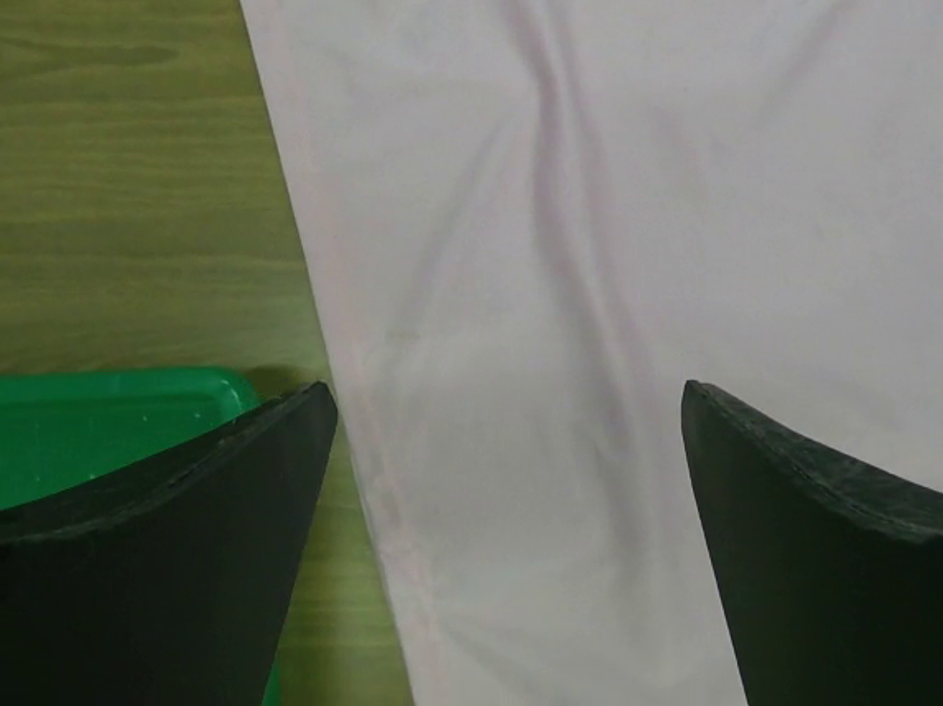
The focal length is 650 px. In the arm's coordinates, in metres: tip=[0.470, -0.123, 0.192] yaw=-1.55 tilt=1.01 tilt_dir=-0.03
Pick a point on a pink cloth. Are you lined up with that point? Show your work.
Pink cloth: at (659, 218)
Where the gripper would land if lowered vertically: (495, 398)
Error right in the image ≈ 0.084 m
Error up in the image ≈ 0.091 m
Image right, in the arm's axes = (cos(yaw), sin(yaw)) = (cos(-1.55), sin(-1.55)) = (0.021, -1.000)
Image up, in the arm's axes = (-sin(yaw), cos(yaw)) = (1.000, 0.021)
Move = error right × image right + error up × image up = 0.084 × (0.021, -1.000) + 0.091 × (1.000, 0.021) = (0.093, -0.082) m
Target = tip + move = (0.470, -0.123) + (0.093, -0.082) = (0.563, -0.205) m
Distance to move = √(0.093² + (-0.082)²) = 0.124 m
Lined up (within 0.02 m)? 0.124 ≥ 0.02, so no
